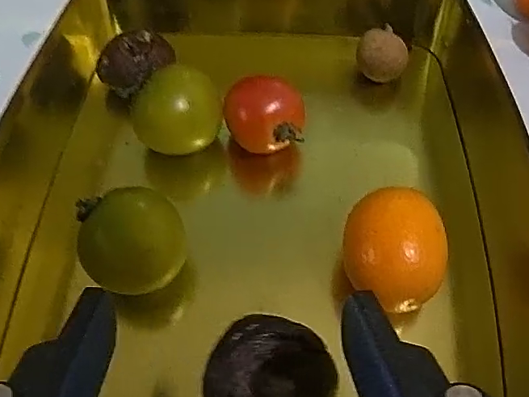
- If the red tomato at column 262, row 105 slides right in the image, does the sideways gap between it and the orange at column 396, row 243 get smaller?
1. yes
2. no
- 1
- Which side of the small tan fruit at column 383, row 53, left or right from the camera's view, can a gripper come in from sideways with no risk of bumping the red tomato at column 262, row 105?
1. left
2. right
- 2
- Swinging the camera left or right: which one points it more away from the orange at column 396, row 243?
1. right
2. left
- 2
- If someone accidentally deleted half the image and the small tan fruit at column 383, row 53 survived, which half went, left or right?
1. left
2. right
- 1
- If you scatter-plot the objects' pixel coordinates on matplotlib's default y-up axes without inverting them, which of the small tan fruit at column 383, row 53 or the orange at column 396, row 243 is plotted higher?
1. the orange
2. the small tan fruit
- 1
